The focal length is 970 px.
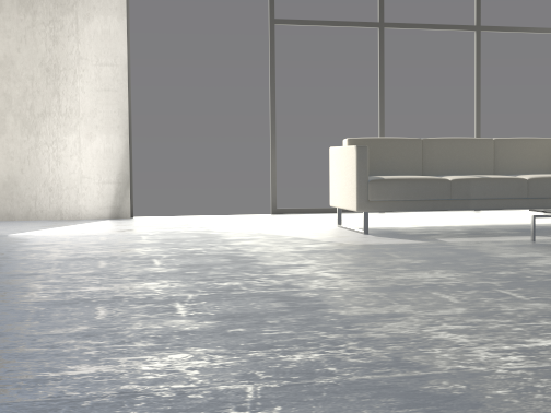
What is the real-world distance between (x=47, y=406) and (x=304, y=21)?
718 centimetres

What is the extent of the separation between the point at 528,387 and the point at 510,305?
3.91 feet

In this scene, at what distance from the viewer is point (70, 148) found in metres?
8.39

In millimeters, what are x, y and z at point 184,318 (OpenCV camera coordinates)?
(-285, 354, 3096)

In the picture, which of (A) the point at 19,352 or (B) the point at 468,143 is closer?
(A) the point at 19,352

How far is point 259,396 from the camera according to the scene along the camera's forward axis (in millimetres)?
2057

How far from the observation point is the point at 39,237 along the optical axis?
649cm

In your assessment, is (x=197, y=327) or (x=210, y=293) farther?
(x=210, y=293)

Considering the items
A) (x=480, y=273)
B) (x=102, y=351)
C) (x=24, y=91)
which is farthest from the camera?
(x=24, y=91)

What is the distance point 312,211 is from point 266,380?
22.2 feet

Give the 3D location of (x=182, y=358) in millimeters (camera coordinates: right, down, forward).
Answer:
(-233, 383, 2466)

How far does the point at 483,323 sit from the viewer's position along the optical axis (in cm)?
288

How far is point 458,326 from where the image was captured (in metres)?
2.85

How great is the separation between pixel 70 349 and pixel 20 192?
595cm

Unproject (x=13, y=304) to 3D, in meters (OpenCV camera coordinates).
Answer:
(-0.91, 0.34, 3.48)

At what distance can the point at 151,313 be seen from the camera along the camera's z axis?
3.22 metres

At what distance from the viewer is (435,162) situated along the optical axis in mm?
7083

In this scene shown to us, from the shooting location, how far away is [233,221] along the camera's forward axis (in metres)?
7.97

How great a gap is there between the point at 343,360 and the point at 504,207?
14.5ft

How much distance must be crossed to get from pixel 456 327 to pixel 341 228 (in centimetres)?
413

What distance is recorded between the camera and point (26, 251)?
549cm

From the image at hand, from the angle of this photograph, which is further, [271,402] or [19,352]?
[19,352]

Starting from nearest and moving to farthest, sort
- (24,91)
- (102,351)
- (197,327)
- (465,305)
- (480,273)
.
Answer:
(102,351)
(197,327)
(465,305)
(480,273)
(24,91)
